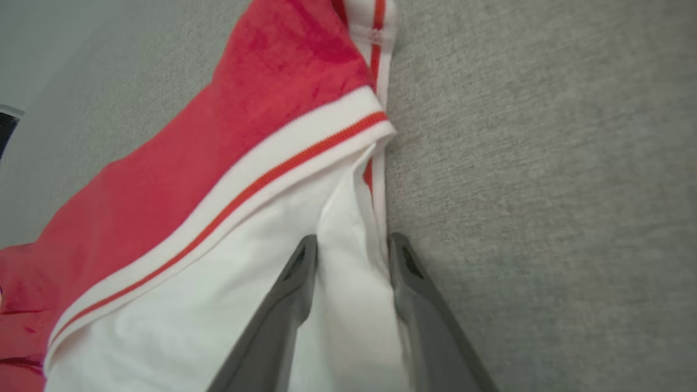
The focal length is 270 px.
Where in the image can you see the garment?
(190, 180)

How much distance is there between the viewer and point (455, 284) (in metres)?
0.078

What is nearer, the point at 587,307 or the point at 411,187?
the point at 587,307

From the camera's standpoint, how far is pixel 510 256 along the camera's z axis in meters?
0.072

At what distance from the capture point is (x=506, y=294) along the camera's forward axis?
2.82 inches

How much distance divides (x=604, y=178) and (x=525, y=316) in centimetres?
3.9

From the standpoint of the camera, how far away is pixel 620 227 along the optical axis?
61 mm

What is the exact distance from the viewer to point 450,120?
0.269ft

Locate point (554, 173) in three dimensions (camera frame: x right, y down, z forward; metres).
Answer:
(0.053, -0.011, 0.068)

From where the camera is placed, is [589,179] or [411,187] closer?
[589,179]

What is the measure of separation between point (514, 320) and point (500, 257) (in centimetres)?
1.7

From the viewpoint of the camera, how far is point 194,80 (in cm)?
15.1

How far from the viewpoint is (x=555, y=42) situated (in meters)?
0.071

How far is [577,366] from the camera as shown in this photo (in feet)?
0.207

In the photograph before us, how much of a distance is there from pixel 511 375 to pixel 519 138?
6.4cm

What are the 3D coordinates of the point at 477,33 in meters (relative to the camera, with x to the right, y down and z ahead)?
(0.040, -0.057, 0.081)
